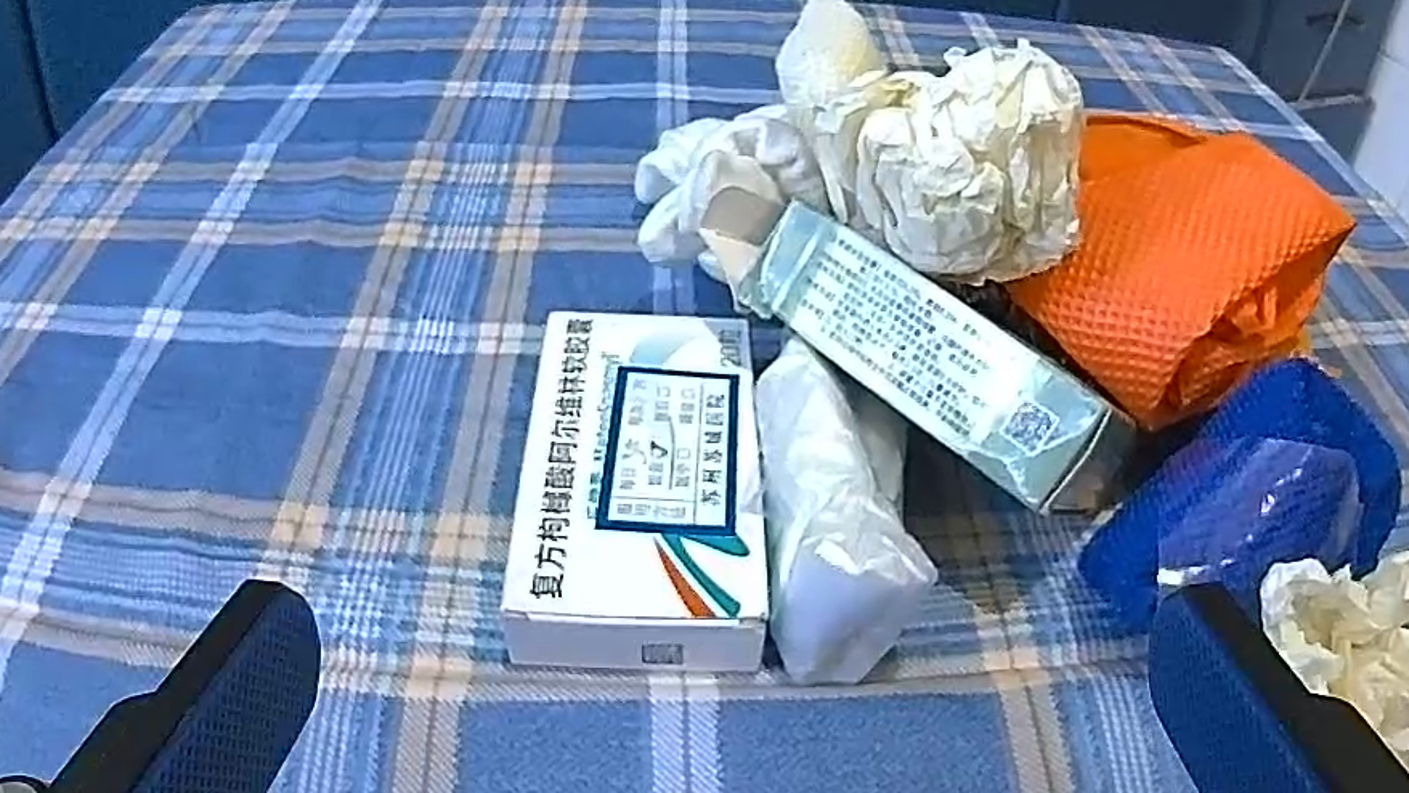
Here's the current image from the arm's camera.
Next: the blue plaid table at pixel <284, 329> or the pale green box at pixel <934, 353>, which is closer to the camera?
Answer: pale green box
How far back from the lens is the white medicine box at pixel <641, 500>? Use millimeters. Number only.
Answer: 194
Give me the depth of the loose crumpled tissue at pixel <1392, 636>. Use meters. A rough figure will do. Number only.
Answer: 0.15
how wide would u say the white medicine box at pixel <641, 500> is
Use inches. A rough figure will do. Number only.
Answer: 2
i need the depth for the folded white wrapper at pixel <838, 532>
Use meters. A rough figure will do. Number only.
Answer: 0.17
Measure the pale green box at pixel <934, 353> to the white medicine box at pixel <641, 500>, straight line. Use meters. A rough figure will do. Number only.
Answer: 0.07
